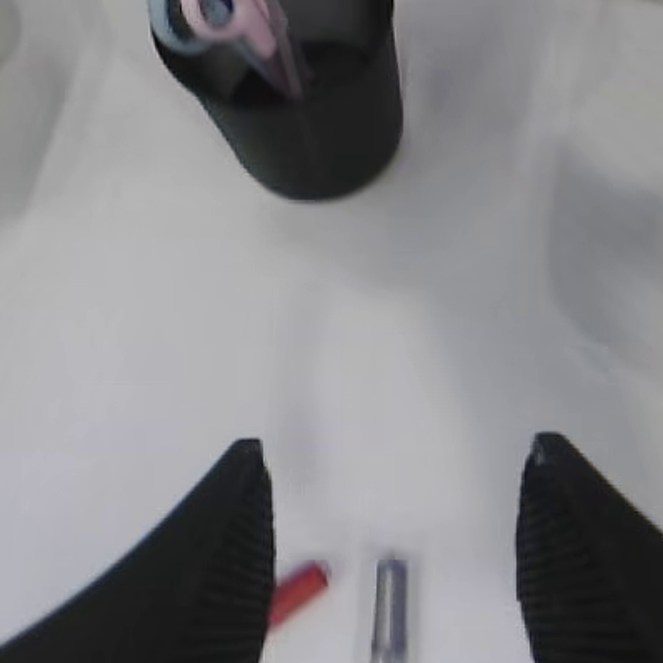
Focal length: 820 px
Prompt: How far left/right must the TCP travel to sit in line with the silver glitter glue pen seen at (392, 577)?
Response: Right: 0.3 centimetres

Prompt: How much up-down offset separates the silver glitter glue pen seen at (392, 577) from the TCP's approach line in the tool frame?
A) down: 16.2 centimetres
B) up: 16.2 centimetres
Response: A) down: 16.2 centimetres

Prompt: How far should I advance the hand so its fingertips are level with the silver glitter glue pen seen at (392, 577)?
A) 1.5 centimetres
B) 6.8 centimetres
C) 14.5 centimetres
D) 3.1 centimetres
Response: C) 14.5 centimetres

